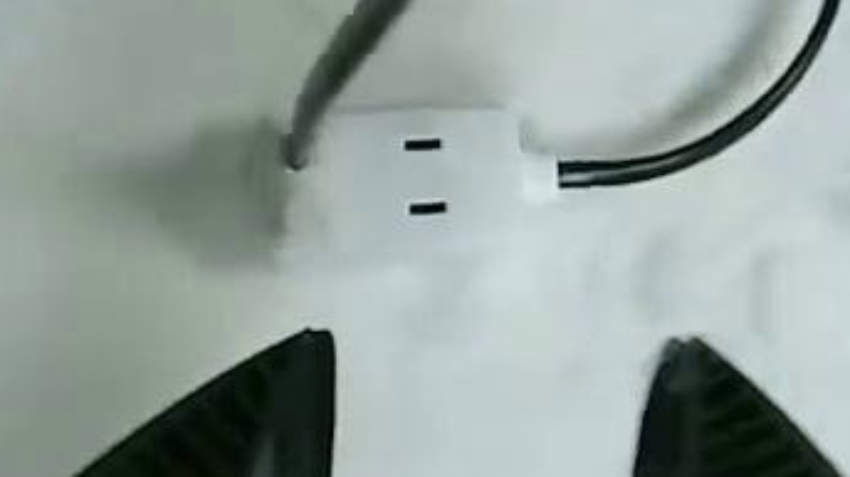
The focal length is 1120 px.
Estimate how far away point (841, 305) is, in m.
0.220
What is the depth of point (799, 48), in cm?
22.8
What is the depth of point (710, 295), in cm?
22.0
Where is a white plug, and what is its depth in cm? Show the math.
Pixel: (401, 181)
Endpoints: (284, 189), (553, 175)
Size in the image = √((553 - 284)² + (189 - 175)²) = 269 px
Actual size ≈ 5.3 cm
Distance = focal length × actual size / size in the image = 1120 × 5.3 / 269 = 22.1 cm
